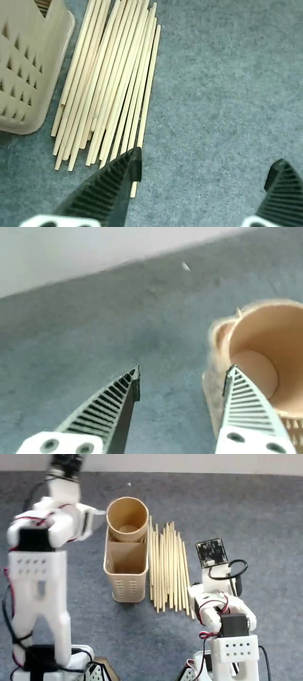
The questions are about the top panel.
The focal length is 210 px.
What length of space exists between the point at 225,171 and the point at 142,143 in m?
0.09

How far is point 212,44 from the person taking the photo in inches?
10.35

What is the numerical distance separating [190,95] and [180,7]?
0.380 feet

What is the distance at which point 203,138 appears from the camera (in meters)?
0.23

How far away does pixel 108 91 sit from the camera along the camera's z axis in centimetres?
23.3

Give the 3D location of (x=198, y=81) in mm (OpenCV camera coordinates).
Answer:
(48, -38, 249)

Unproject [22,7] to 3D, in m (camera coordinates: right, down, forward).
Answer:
(-0.094, -0.074, 0.148)

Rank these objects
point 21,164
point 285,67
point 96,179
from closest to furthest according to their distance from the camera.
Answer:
point 96,179, point 21,164, point 285,67

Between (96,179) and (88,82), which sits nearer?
(96,179)

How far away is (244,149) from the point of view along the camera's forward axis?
0.779 feet

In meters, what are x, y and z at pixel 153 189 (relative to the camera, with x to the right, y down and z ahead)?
(-0.004, 0.077, 0.217)

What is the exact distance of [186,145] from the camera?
0.23m

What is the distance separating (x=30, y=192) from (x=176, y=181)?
0.14m

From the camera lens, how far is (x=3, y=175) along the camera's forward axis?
205 mm

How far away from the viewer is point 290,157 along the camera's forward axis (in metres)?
0.24

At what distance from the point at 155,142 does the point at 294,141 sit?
162 mm

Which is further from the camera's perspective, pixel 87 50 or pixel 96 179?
pixel 87 50

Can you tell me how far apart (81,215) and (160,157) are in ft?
0.49

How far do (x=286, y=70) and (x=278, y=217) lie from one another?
9.50 inches

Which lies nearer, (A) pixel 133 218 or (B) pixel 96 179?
(B) pixel 96 179

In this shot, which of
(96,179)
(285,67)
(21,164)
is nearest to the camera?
(96,179)

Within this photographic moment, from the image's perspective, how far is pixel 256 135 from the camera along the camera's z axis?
0.24 meters

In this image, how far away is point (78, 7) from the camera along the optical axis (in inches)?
9.92
